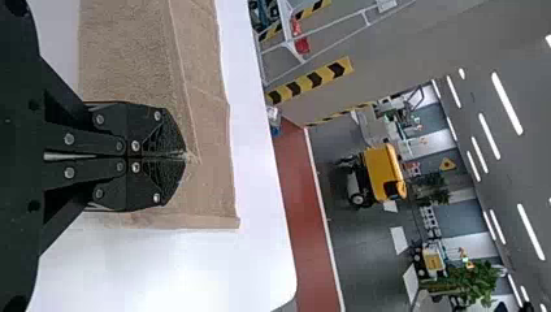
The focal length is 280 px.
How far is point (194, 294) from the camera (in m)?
0.314
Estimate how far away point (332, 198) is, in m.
3.387
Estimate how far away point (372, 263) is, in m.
4.081
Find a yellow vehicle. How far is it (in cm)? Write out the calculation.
Position in the image: (376, 185)
Edges: (366, 149), (380, 202)
Apparent size = sqrt((380 - 366)^2 + (202 - 149)^2) = 55 px
True size ≈ 75.2 cm
Distance from the camera = focal length * true size / apparent size = 280 * 75.2 / 55 = 382.8 cm
